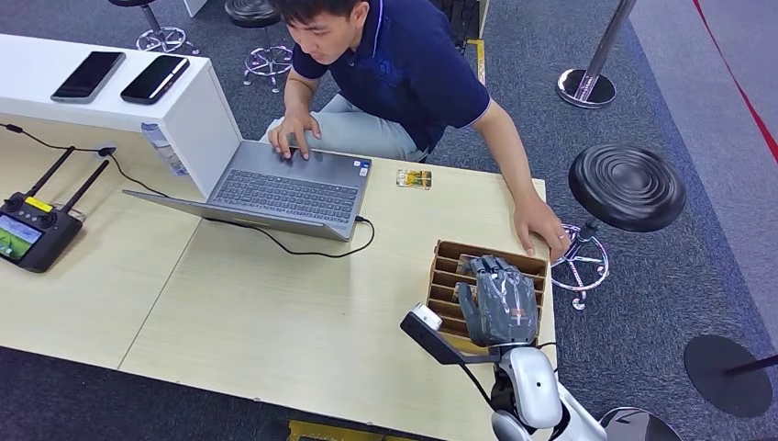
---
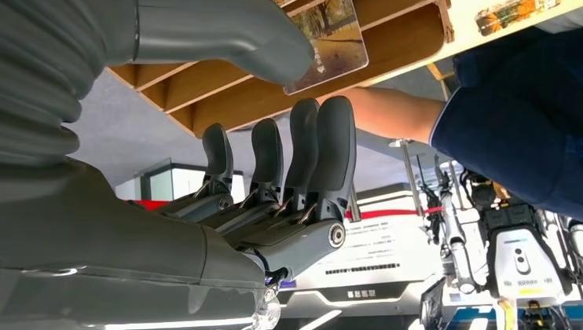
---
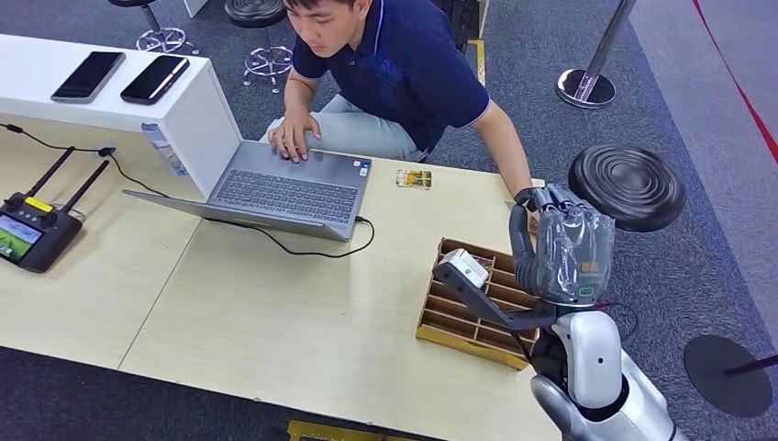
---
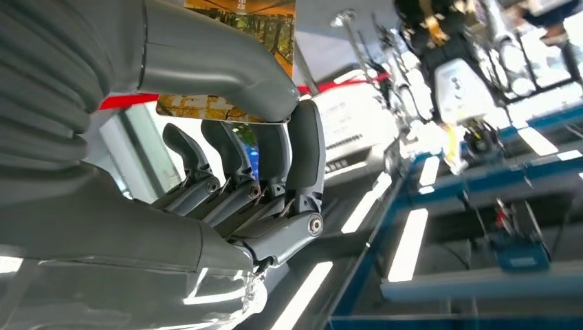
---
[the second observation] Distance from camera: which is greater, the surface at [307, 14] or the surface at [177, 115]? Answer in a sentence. Of the surface at [307, 14] and the surface at [177, 115], the one sitting further away is the surface at [177, 115].
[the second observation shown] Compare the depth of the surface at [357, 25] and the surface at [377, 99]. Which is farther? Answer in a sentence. For the surface at [357, 25] versus the surface at [377, 99], the deeper object is the surface at [377, 99].
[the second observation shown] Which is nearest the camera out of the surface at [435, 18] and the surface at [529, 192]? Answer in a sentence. From the camera's viewpoint, the closer of the surface at [435, 18] and the surface at [529, 192] is the surface at [435, 18].
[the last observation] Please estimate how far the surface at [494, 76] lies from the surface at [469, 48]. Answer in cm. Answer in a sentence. The direct distance between the surface at [494, 76] and the surface at [469, 48] works out to 23.2 centimeters.
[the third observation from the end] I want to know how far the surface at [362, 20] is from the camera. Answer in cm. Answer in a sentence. Relative to the camera, the surface at [362, 20] sits at a depth of 18.5 centimeters.
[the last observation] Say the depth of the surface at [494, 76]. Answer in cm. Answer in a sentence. The distance from the camera to the surface at [494, 76] is 183.0 centimeters.
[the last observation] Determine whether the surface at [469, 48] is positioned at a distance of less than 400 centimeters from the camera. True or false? true
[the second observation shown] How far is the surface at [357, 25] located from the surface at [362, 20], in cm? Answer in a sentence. Going straight from the surface at [357, 25] to the surface at [362, 20] covers 0.4 centimeters.
